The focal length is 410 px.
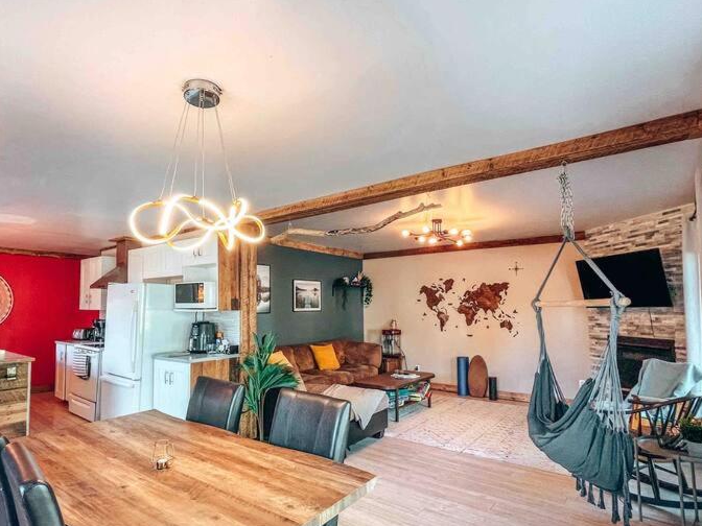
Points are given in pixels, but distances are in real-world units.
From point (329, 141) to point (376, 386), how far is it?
139 inches

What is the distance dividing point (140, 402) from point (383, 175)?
344 centimetres

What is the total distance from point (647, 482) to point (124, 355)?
496cm

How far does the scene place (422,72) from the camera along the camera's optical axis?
1886 millimetres

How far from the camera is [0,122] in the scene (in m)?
2.10

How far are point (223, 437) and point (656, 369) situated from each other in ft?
12.9

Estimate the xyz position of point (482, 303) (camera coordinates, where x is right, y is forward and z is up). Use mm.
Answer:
(2089, 6975, -677)

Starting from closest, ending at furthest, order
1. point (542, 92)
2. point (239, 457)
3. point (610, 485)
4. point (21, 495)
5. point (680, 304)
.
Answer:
point (21, 495)
point (239, 457)
point (542, 92)
point (610, 485)
point (680, 304)

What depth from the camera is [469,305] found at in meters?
7.07

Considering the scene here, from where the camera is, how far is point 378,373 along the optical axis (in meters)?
6.78

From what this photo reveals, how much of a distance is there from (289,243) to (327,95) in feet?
14.0

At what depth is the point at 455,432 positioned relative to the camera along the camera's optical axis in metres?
4.77

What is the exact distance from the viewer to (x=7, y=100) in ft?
6.22

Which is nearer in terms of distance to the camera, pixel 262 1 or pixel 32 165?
pixel 262 1

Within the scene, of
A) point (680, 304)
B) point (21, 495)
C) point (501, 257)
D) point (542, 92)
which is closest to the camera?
point (21, 495)

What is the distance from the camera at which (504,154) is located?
2892 mm

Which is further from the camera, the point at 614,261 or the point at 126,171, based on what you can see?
the point at 614,261

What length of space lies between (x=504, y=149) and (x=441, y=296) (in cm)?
476

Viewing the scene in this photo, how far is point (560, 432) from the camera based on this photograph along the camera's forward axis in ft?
8.85

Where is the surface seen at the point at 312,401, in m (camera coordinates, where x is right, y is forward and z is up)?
(-0.20, 2.04, -0.70)

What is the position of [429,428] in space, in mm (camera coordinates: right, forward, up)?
(906, 4905, -1970)

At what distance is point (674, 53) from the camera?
188cm

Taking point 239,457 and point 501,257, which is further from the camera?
point 501,257
